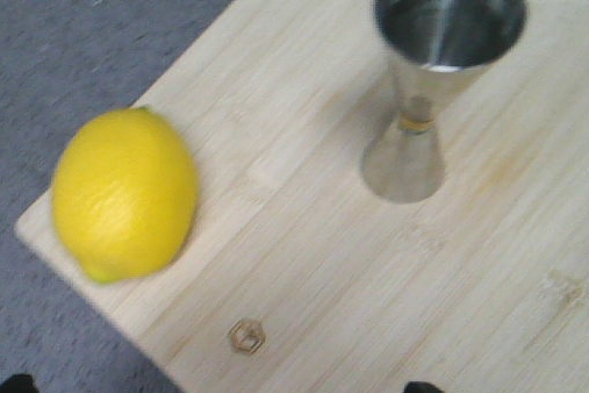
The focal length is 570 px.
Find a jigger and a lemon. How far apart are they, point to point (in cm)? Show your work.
Jigger: pixel (443, 43), depth ≈ 18.9 cm
Lemon: pixel (124, 183), depth ≈ 23.9 cm
Offset across the image ≈ 11.9 cm
Depth offset = 23.9 − 18.9 = 5.0 cm
Total distance = √(offset across the image² + depth offset²) = √(11.9² + 5.0²) = 12.9 cm
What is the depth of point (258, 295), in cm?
27.7
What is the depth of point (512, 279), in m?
0.264
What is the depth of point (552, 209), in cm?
27.1
